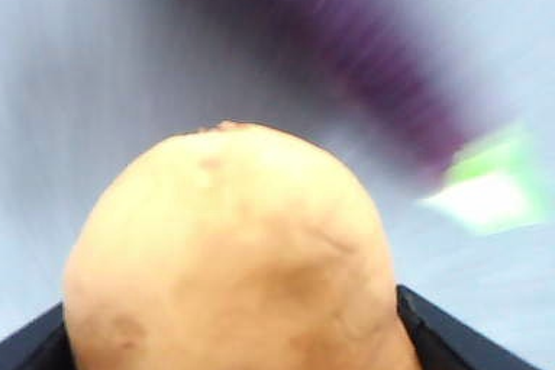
Distance from the claw tips to the potato located at [241, 321] is estimated at 4.1 centimeters.
